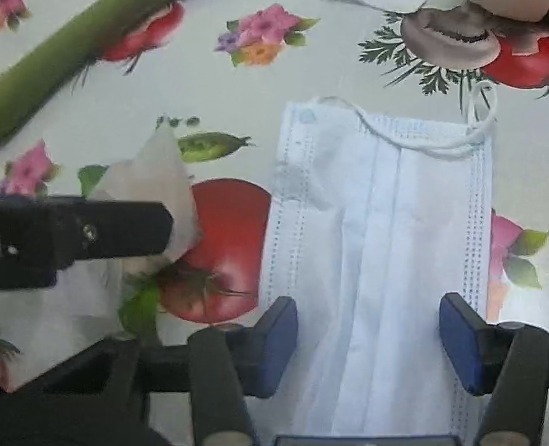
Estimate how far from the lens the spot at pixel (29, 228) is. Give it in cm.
approx. 11.6 cm
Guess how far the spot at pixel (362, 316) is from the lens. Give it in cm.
approx. 17.4 cm
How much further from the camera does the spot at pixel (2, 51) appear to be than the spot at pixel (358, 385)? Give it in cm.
approx. 15.1 cm
